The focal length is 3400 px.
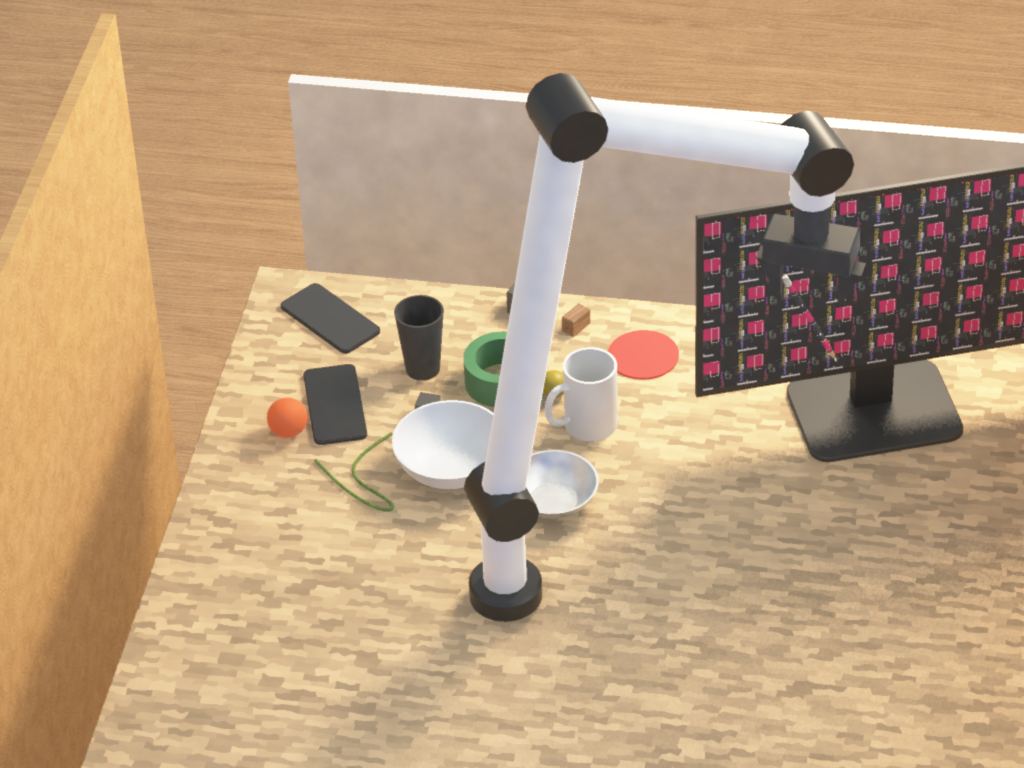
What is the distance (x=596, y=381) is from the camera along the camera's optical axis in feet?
15.263

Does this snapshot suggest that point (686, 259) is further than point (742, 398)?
Yes

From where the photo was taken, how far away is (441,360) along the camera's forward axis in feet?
15.935

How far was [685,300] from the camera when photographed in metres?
5.303

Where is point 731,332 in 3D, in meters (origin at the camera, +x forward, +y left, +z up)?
(4.584, -0.296, 0.070)

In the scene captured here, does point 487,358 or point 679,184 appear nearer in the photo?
point 487,358

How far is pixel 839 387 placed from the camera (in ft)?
15.656

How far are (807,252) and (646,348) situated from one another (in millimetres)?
624

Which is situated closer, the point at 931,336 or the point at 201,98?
the point at 931,336

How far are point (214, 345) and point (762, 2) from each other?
1433mm

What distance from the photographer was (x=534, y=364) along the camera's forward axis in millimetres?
4210

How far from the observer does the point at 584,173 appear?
5167 mm

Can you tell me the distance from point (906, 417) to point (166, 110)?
2.306 m

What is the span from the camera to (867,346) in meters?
4.653

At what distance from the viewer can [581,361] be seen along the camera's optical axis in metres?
4.715

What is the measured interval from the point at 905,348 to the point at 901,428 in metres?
0.116

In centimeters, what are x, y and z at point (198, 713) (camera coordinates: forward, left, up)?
(436.9, 40.3, -42.4)
